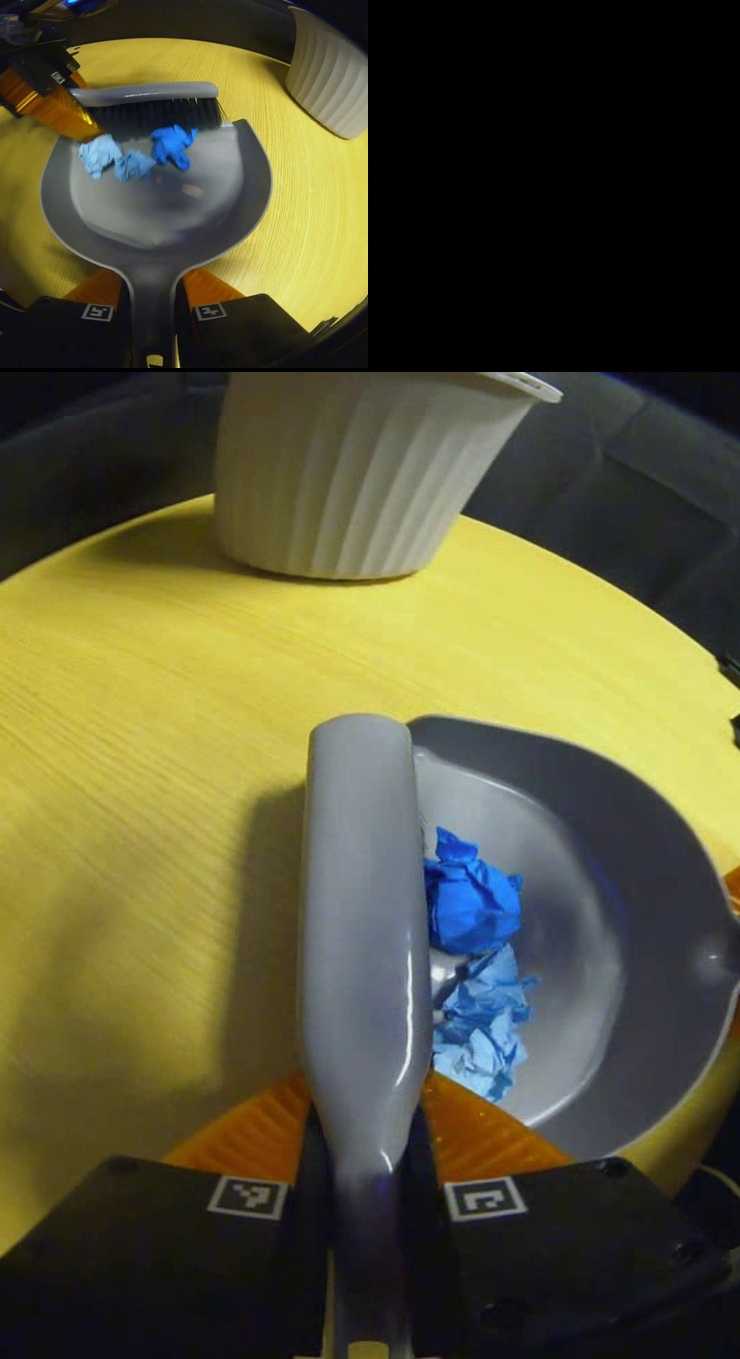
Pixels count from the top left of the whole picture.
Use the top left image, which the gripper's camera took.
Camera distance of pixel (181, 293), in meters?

Approximately 0.089 meters.

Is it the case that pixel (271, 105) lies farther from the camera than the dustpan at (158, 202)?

yep

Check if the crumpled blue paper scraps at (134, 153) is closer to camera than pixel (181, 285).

nope

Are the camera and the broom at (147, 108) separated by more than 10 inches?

nope

